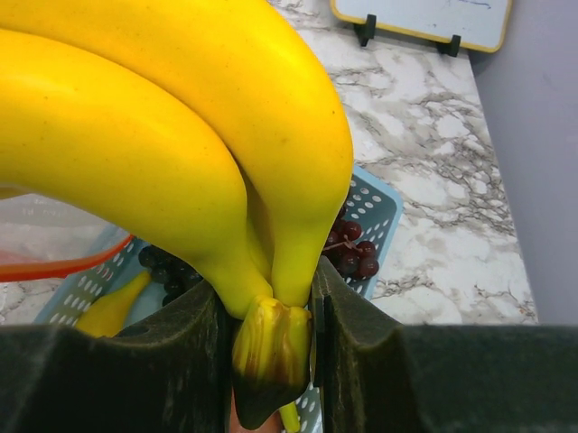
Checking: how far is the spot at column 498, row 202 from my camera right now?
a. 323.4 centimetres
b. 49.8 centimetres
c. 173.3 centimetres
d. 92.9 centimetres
b.
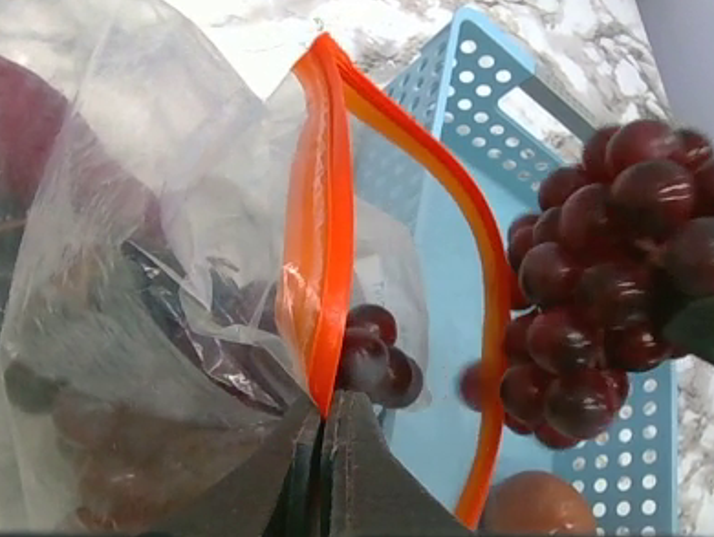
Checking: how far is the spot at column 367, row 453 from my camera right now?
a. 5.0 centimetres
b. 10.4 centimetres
b.
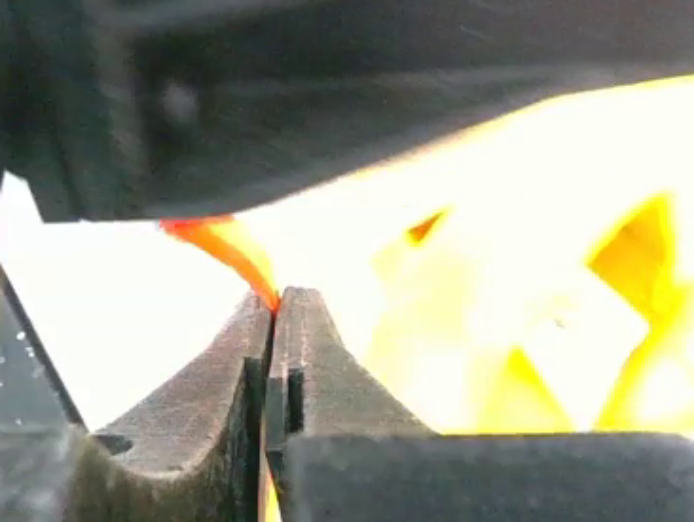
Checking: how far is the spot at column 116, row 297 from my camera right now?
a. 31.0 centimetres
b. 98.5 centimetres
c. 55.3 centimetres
a.
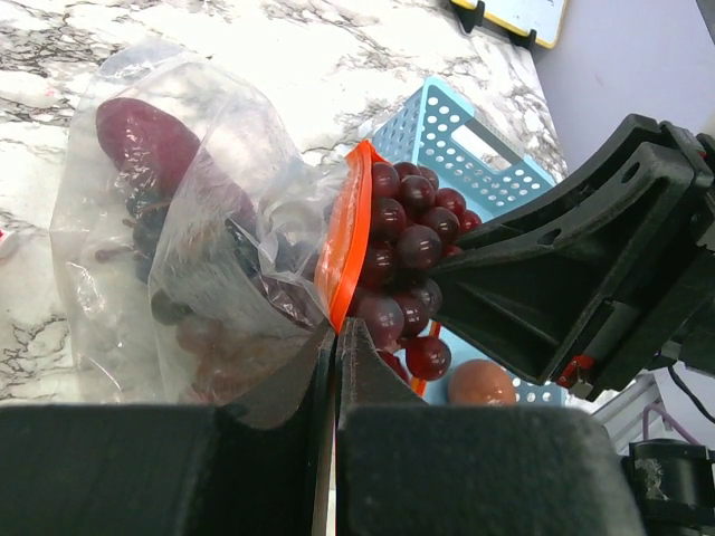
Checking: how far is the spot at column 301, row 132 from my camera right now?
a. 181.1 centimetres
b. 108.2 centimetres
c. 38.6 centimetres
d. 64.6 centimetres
c.
